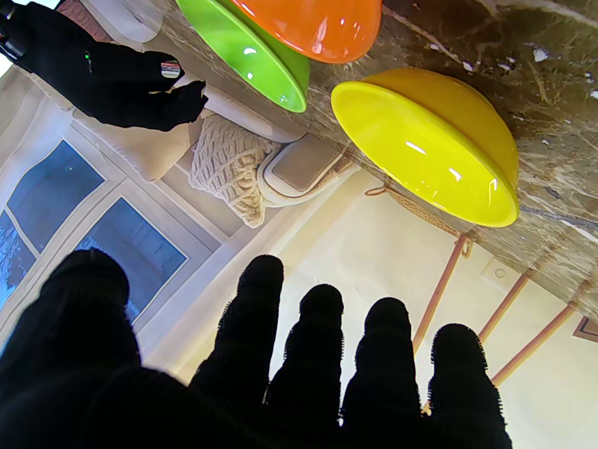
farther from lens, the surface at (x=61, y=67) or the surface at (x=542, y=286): the surface at (x=542, y=286)
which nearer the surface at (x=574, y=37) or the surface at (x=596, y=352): the surface at (x=574, y=37)
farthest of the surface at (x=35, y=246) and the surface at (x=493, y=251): the surface at (x=35, y=246)
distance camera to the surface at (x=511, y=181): 19.6 cm
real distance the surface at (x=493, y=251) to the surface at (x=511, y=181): 36.3 cm
